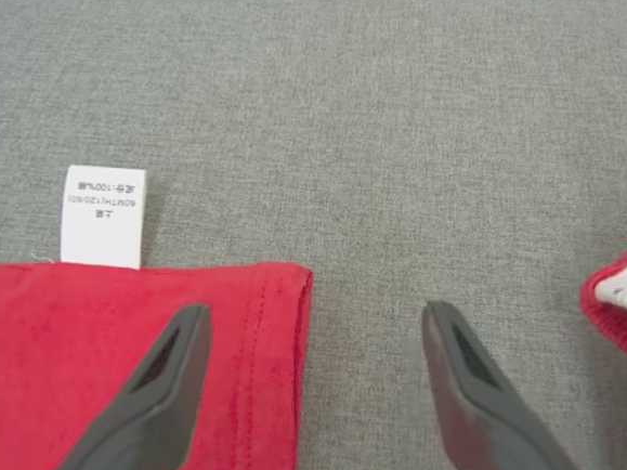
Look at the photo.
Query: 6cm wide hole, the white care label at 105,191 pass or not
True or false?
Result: True.
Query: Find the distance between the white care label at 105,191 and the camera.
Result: 16.8cm.
